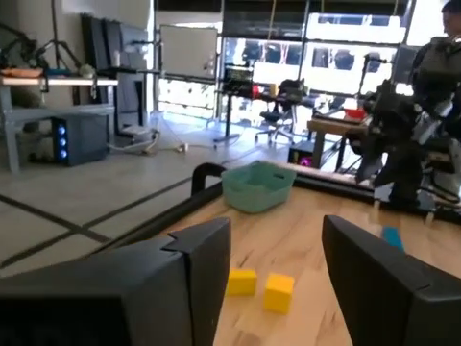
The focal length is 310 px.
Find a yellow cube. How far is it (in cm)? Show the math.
Position in the image: (279, 284)
Edges: (274, 312), (281, 275)
Size in pixels = sqrt((281 - 274)^2 + (312 - 275)^2) = 38 px
Physical size: about 4.1 cm
Depth = focal length * physical size / size in pixels = 310 * 4.1 / 38 = 33.4 cm
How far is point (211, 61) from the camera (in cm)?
466.6
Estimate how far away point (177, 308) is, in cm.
5.3
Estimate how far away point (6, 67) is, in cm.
289.8
